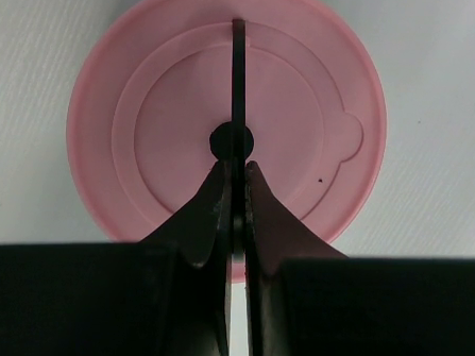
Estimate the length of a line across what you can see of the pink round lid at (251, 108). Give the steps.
Physical size ≈ 12.4 cm
Opposite edges: (69, 107), (385, 109)
Size in the image = √((385 - 69)² + (109 - 107)²) = 316 px
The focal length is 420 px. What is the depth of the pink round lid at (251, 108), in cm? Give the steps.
Depth = focal length × physical size / size in the image = 420 × 12.4 / 316 = 16.5 cm
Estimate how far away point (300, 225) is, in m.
0.09
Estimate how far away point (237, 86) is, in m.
0.14
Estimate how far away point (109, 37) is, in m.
0.15
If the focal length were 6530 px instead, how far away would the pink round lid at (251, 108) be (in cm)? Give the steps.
Depth = focal length × physical size / size in the image = 6530 × 12.4 / 316 = 256.2 cm
